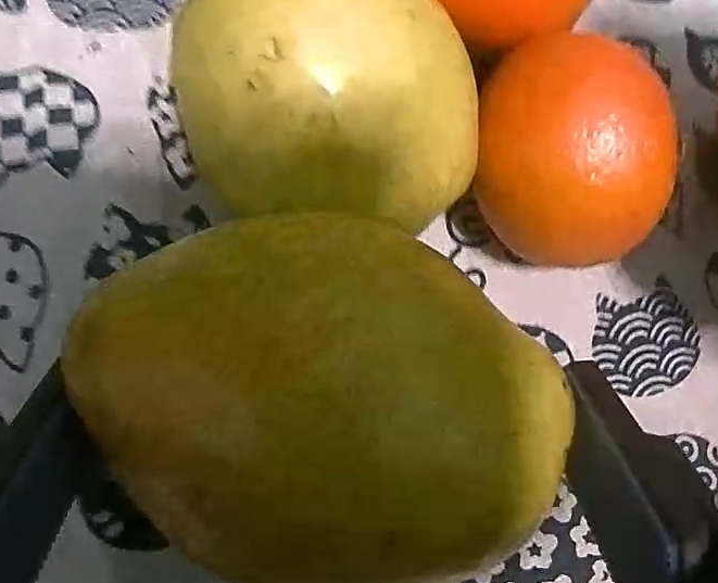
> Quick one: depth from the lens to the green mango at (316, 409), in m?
0.083
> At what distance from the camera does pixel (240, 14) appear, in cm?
12.4
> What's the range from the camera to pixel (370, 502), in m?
0.083
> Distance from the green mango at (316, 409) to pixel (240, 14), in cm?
8.4
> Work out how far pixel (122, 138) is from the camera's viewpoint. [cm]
16.1
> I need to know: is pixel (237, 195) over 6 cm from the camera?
yes
